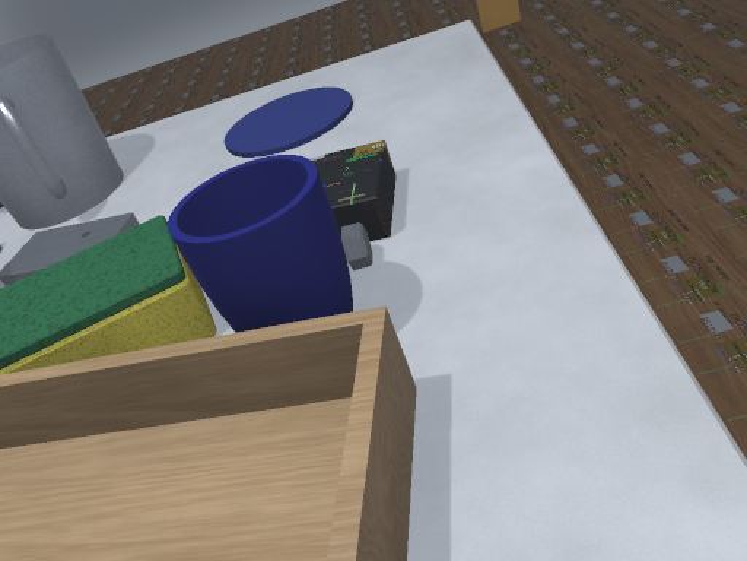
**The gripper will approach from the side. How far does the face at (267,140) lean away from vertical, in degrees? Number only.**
90

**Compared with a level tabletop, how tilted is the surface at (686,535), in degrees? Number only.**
0

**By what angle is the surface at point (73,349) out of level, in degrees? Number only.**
89

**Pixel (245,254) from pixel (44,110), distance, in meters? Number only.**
0.292

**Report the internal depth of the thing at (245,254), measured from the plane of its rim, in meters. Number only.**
0.067

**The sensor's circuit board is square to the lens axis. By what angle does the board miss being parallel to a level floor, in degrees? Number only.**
56

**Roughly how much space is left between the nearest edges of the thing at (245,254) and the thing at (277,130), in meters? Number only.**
0.178

